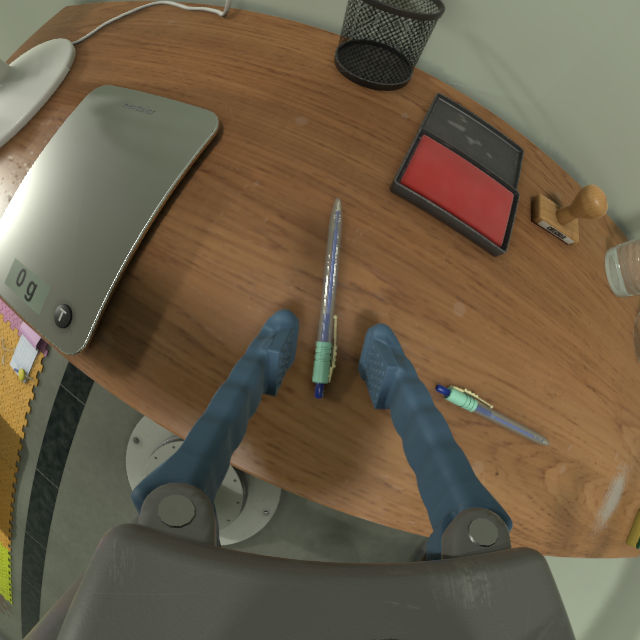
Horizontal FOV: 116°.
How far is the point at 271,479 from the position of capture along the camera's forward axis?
0.20 meters

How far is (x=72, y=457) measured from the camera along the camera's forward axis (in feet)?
2.84

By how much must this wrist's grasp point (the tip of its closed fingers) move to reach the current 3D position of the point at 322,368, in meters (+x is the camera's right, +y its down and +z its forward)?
(-0.004, 0.018, 0.028)

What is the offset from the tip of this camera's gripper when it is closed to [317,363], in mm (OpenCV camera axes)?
(-7, 15, 30)

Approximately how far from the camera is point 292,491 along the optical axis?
0.665ft

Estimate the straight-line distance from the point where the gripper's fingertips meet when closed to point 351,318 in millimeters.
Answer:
49

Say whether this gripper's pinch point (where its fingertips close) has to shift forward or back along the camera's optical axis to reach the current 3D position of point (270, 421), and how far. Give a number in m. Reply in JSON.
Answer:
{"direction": "forward", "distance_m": 0.030}

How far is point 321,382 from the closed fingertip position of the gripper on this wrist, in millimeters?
39

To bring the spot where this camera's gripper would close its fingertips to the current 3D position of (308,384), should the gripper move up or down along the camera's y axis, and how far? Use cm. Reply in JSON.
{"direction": "down", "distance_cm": 3.0}

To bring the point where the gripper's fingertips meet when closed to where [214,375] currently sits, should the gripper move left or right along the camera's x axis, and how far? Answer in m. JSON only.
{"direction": "left", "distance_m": 0.077}

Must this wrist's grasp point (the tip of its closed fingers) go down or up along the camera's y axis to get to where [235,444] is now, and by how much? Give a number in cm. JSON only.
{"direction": "down", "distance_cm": 3.1}

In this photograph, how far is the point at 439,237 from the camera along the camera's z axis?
235 millimetres

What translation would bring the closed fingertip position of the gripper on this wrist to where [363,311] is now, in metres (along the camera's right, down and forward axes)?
(0.025, -0.019, 0.045)

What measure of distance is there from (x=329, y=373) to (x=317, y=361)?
11mm

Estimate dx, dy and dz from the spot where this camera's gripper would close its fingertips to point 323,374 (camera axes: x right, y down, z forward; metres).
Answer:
(-0.003, 0.022, 0.028)

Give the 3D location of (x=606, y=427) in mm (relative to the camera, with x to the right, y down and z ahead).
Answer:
(329, 123, 242)

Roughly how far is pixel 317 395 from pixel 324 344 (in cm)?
3.4

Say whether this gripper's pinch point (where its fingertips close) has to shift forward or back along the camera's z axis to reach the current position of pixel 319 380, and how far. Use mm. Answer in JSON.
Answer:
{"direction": "forward", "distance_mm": 27}

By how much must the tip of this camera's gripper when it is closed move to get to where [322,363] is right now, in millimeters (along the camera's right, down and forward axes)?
(-4, 15, 29)
